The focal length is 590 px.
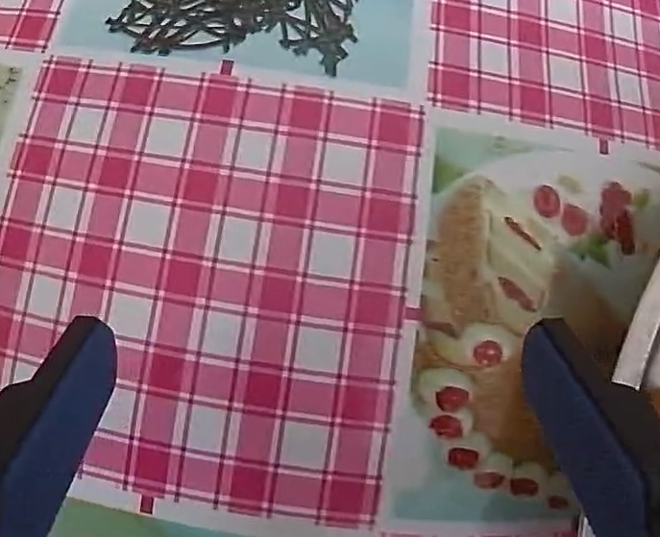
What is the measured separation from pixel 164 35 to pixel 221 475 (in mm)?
133

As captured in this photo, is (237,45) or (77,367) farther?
(237,45)

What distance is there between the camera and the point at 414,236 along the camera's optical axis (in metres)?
0.167

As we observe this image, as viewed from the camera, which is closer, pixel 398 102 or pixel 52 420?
pixel 52 420

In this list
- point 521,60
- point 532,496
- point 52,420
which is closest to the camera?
point 52,420

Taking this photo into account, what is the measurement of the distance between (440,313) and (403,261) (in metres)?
0.018

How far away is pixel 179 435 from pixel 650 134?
177mm

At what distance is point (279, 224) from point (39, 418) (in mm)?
100

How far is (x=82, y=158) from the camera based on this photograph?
0.163 m

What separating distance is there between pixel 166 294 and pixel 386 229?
64 mm

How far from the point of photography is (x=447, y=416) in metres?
0.159

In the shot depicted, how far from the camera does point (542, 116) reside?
17.6 cm

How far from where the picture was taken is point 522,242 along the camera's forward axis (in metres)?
0.169

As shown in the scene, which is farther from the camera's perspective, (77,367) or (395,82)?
(395,82)

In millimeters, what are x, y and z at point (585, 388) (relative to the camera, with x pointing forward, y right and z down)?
(89, 41, 21)

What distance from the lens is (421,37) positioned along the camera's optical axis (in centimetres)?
17.8

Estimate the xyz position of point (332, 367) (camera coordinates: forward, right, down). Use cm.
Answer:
(16.0, 0.1, 2.7)

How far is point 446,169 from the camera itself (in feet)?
0.559

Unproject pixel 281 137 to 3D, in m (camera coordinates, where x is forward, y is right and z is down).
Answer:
(0.168, -0.014, -0.038)

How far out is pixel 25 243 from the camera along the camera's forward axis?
157mm

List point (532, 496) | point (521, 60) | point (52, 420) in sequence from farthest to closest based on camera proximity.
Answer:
point (521, 60)
point (532, 496)
point (52, 420)

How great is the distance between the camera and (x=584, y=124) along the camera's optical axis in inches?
6.96

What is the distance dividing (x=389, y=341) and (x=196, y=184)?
0.229 feet
